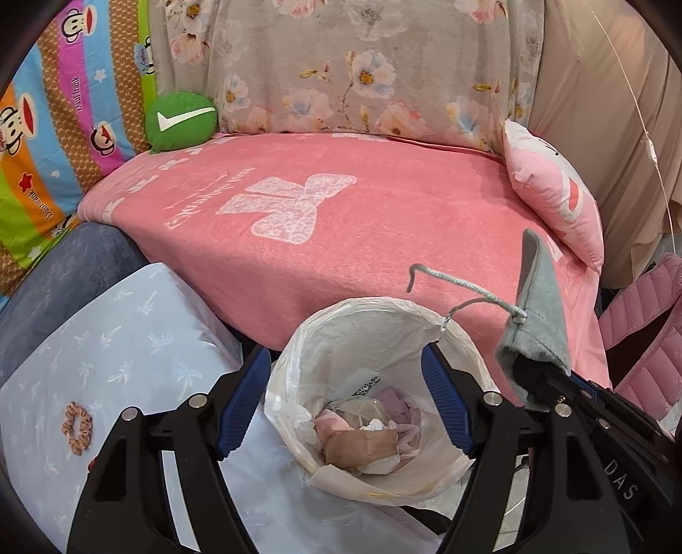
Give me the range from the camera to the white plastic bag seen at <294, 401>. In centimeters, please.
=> 25.0
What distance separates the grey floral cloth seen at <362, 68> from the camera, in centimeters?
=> 63.7
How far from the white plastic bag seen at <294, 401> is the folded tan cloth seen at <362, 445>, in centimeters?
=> 16.8
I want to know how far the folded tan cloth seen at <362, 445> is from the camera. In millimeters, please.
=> 334
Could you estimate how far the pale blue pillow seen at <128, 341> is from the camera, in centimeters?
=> 28.6
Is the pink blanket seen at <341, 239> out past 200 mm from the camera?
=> yes
